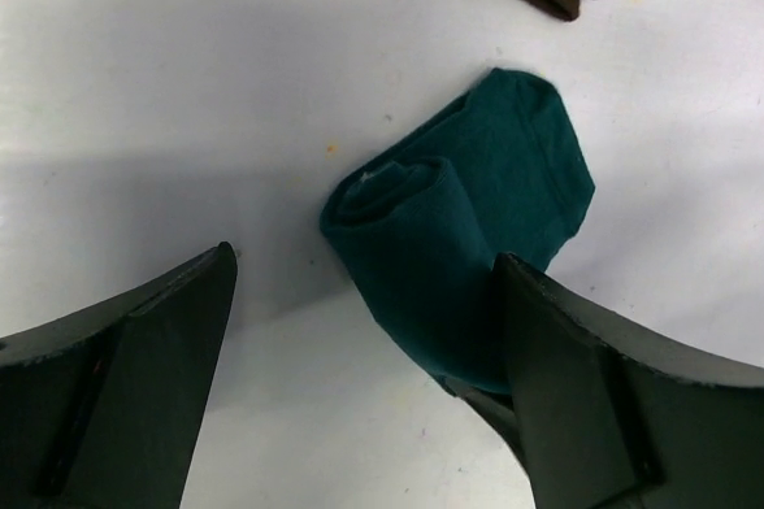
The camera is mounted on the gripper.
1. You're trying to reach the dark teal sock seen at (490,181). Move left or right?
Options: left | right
right
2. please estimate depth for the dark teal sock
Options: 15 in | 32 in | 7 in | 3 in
7 in
